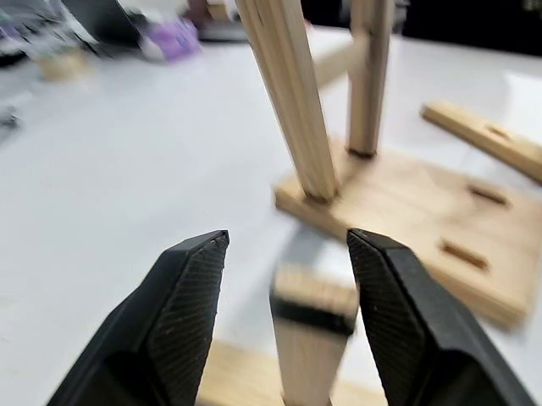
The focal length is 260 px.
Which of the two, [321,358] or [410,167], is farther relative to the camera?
[410,167]

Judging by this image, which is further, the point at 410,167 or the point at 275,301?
the point at 410,167

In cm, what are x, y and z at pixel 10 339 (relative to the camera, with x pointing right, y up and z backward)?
(-21.8, -9.7, -20.3)

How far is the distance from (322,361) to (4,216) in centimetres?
41.1

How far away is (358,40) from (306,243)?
0.196 meters

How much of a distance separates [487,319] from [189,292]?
22.9 centimetres

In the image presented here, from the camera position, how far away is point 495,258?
20.5 centimetres

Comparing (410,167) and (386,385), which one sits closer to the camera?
(386,385)

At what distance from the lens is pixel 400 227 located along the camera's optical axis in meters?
0.233

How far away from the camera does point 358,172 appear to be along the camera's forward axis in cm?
28.7

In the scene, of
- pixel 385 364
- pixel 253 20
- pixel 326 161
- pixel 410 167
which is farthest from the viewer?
pixel 410 167

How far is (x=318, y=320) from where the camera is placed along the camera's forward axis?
0.073 metres

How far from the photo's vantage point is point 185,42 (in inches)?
26.30

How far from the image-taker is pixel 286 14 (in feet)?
0.475

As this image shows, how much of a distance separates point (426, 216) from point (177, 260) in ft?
0.776

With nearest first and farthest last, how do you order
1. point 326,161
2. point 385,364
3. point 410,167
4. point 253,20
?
point 385,364
point 253,20
point 326,161
point 410,167

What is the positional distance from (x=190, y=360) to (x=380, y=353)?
0.171ft

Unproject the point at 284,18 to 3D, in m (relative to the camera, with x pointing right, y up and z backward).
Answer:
(0.002, 0.114, -0.146)

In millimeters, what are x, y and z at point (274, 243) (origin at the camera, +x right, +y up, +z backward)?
(-5, -24, -253)

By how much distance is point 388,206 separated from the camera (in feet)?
0.823

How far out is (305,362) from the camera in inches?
3.62

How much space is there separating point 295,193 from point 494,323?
195 millimetres

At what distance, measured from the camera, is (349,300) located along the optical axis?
0.073 m
